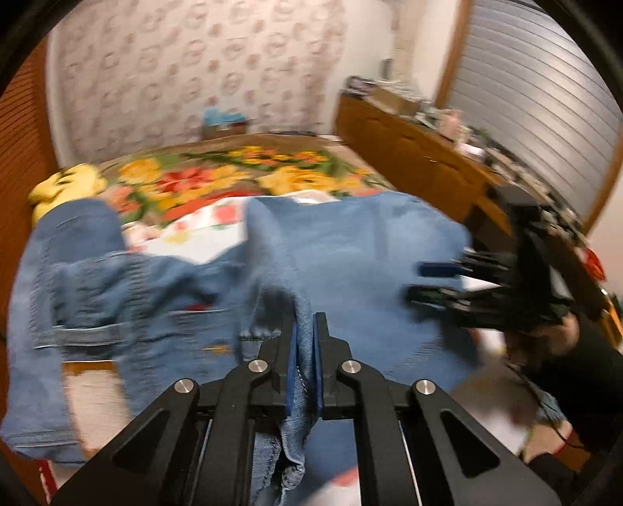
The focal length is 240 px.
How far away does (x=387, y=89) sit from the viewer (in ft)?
4.256

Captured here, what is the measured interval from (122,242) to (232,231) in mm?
132

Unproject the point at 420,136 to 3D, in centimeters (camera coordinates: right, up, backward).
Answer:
(68.3, 74.9, -118.1)

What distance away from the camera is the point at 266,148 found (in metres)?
1.059

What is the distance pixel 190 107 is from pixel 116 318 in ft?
5.812

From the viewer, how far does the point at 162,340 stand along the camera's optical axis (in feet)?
0.448

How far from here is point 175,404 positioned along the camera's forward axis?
0.057 meters

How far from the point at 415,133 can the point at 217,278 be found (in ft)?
4.885

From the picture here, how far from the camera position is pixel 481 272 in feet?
0.804

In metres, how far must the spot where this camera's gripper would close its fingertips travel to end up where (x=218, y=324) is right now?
0.076

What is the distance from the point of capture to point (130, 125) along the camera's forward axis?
3.780 feet

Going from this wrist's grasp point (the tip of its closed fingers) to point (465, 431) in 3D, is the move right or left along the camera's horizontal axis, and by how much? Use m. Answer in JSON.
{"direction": "right", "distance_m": 0.048}

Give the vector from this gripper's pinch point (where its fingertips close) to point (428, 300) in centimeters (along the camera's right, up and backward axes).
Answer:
(12.3, -0.3, -8.7)

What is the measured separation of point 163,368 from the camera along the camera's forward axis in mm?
128

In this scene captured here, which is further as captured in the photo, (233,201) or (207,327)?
(233,201)

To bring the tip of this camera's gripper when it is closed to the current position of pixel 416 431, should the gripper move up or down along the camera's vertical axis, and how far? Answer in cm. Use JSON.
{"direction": "down", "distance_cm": 1.8}

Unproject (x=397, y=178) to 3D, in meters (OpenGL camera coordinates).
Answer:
(0.603, 0.553, -1.450)

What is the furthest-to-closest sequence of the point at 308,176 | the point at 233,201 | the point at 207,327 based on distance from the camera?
the point at 308,176 > the point at 233,201 > the point at 207,327

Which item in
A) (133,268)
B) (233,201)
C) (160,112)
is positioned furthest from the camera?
(160,112)

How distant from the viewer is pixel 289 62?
1.314m

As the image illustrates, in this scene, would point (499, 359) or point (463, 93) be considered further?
point (463, 93)

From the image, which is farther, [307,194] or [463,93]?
[463,93]

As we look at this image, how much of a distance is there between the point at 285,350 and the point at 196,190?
32.04 inches

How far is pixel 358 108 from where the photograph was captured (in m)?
1.549

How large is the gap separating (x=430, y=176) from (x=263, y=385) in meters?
1.465

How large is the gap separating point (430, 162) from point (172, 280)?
1.443 metres

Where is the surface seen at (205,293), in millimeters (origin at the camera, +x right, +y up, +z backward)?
(-77, -24, -173)
